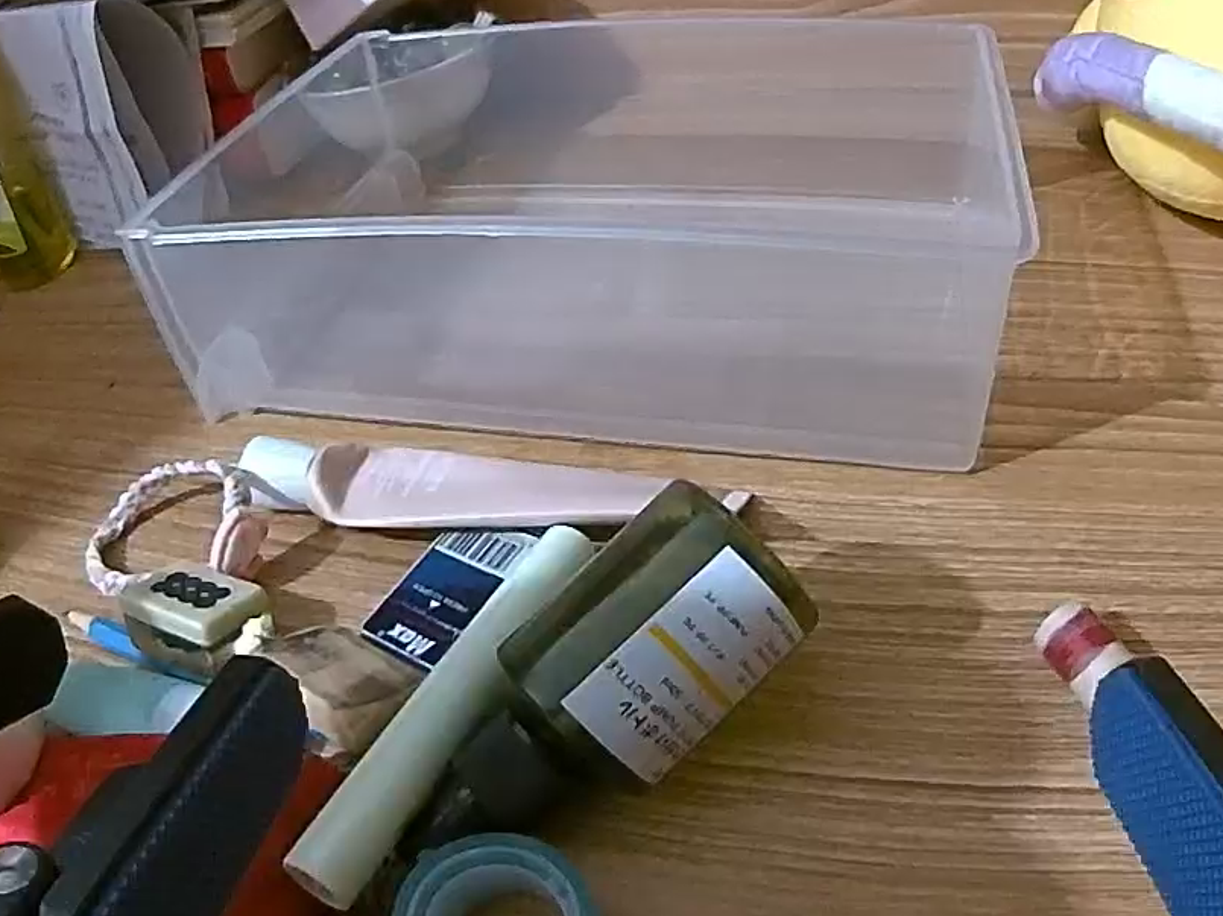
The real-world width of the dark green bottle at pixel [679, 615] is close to 0.039 meters.
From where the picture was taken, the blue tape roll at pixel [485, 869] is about 0.158 meters away.
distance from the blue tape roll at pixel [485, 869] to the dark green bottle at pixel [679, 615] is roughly 0.062 meters
